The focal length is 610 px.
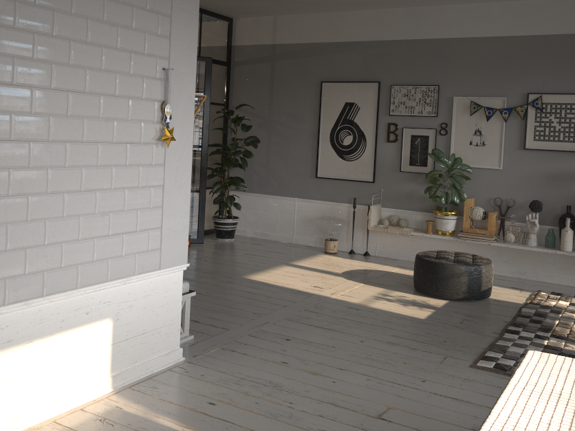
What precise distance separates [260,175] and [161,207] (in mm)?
4816

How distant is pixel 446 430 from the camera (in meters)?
3.07

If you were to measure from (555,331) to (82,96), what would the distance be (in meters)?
3.78

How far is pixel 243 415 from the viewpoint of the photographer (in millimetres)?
3144

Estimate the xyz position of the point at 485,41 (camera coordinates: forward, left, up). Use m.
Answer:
(6.55, -2.21, 1.93)

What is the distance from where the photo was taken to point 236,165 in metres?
7.58

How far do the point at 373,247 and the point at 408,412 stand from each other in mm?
4304

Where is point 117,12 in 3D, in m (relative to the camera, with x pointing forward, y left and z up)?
(3.03, 0.86, 1.03)

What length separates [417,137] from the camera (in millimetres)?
7044

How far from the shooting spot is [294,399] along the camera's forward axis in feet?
11.0

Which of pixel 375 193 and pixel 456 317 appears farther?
pixel 375 193

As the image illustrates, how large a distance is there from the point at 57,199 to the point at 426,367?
241 cm

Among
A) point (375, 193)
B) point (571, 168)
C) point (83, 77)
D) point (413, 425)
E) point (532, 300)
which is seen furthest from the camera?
point (375, 193)

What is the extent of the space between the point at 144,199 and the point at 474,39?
4726 millimetres

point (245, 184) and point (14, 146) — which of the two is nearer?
point (14, 146)

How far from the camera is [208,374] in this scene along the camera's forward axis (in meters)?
3.63

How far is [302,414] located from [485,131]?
4.48 m

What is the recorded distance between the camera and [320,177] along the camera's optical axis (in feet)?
25.5

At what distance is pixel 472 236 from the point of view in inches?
257

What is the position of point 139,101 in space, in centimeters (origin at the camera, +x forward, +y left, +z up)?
(325, 79, 61)

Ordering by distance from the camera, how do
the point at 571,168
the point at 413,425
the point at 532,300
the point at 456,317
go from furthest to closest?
the point at 571,168 > the point at 532,300 > the point at 456,317 > the point at 413,425

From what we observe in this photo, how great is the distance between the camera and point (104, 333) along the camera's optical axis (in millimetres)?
3290

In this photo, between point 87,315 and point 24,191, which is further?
point 87,315
